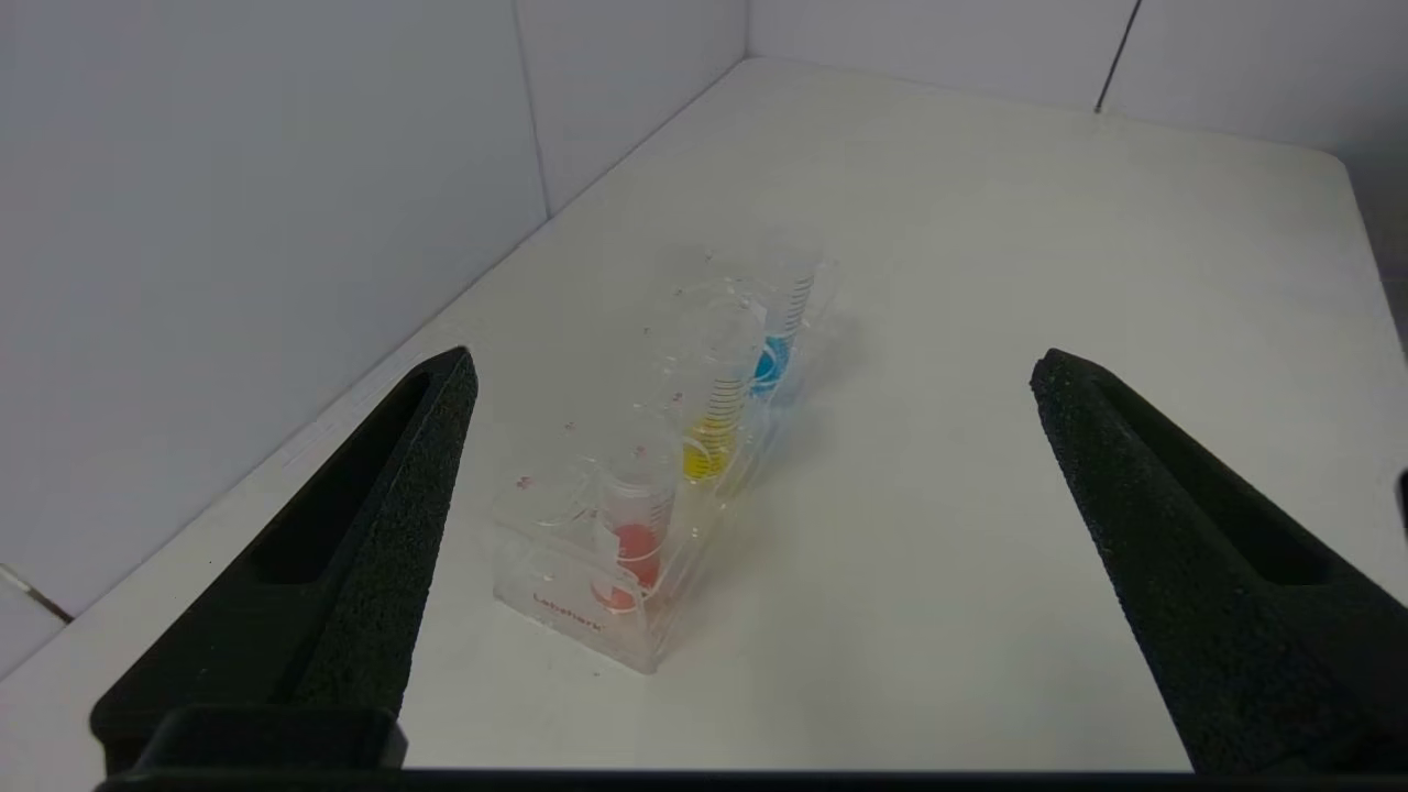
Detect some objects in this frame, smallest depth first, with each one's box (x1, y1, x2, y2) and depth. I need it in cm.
- tube with red liquid: [592, 431, 681, 613]; 25.8 cm
- tube with yellow liquid: [680, 295, 765, 482]; 36.5 cm

